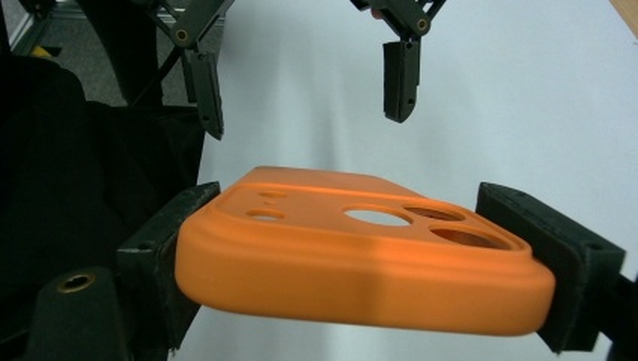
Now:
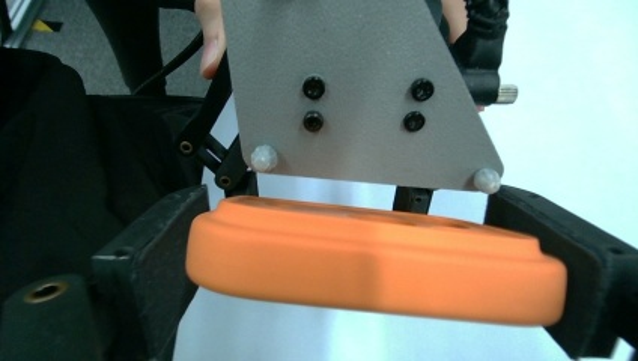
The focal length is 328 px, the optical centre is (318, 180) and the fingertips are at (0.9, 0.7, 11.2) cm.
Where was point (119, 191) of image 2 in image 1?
[117, 187]
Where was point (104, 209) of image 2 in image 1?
[102, 202]
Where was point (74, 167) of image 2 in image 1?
[73, 163]
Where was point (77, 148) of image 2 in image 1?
[76, 145]
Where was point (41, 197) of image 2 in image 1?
[39, 189]
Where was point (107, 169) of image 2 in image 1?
[105, 166]
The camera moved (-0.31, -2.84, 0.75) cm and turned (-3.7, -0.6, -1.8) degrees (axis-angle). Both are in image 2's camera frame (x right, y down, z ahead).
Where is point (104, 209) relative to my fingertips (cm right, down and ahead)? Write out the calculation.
Match in image 1: (102, 202)
Lens distortion: small
With the camera's turn undone = (102, 202) rotated by (3.7, 0.6, 1.8) degrees = (107, 174)
Parallax in y = 174 − 209 = -35 px
Pixels from centre = 174 − 180 = -6 px
Depth = (focal length × move down − pixels from centre × move ahead) / parallax = (328 × (-2.84) − (-6) × 0.75) / (-35) = (-931.52 − (-4.5)) / (-35) = -927.02 / (-35) = 26.5 cm
Right of the camera = (x − centre x) × depth / focal length = (104 − 318) × 26.5 / 328 = -17.3 cm
Down from the camera = (y − centre y) × depth / focal length = (209 − 180) × 26.5 / 328 = 2.3 cm
Offset = (right, down, depth) − fingertips = (-17.3, 2.3, 26.5) − (0.9, 0.7, 11.2) = (-18.2, 1.6, 15.3) cm
Between the fingers? no
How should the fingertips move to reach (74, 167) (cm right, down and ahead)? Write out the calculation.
Match in image 1: (73, 163)
Lens distortion: small
With the camera's turn undone = (73, 163) rotated by (3.7, 0.6, 1.8) degrees = (78, 134)
Parallax in y = 134 − 167 = -33 px
Pixels from centre = 134 − 180 = -46 px
Depth = (focal length × move down − pixels from centre × move ahead) / parallax = (328 × (-2.84) − (-46) × 0.75) / (-33) = (-931.52 − (-34.5)) / (-33) = -897.02 / (-33) = 27.2 cm
Right of the camera ≈ -20.5 cm
Down from the camera ≈ -1.0 cm
Offset = (right, down, depth) − fingertips = (-20.5, -1.0, 27.2) − (0.9, 0.7, 11.2) = (-21.4, -1.7, 16.0) cm
Between the fingers? no
